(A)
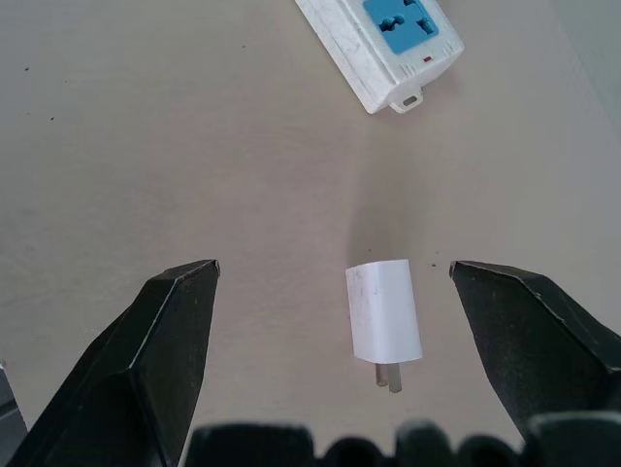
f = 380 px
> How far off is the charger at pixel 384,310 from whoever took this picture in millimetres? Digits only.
189
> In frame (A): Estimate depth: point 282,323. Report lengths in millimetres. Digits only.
211
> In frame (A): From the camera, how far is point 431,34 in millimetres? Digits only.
214
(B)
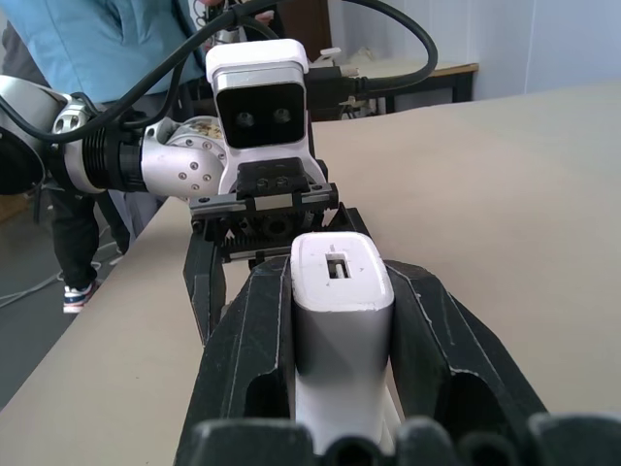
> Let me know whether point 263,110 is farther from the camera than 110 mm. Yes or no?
yes
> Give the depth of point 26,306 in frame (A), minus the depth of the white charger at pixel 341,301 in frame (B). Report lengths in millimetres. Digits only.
106
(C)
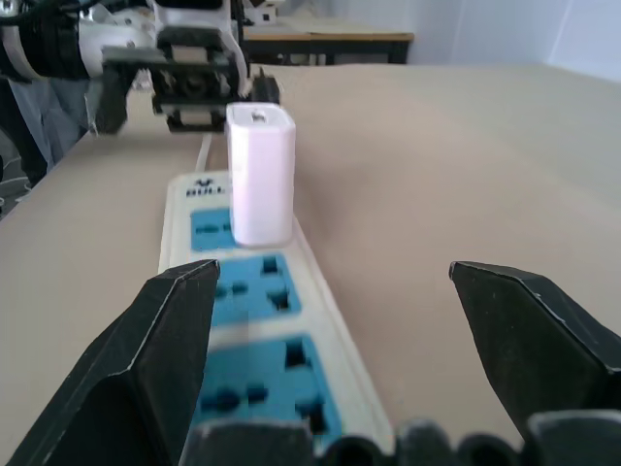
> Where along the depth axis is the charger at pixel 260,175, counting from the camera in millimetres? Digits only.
149
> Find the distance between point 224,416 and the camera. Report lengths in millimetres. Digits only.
103
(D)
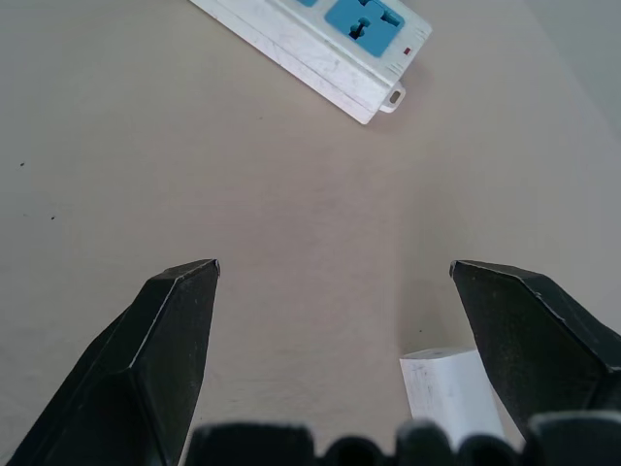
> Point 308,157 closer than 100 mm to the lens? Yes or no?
no
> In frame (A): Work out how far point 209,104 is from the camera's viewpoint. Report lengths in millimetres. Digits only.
219
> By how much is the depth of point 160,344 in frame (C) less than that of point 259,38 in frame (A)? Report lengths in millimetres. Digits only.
171
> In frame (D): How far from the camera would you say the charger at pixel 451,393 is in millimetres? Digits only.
161
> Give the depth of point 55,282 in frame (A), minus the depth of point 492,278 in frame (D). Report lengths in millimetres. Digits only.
104
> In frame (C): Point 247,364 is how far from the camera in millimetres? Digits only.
116
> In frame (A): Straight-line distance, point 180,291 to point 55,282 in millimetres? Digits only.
151
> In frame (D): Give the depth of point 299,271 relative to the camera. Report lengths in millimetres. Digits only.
197
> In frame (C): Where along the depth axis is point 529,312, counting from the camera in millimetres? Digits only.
72
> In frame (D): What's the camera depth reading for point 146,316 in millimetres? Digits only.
67
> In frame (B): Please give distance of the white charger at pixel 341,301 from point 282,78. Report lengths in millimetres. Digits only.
128
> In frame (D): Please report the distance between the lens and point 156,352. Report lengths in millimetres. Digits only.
64
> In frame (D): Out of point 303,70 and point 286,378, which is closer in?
point 286,378
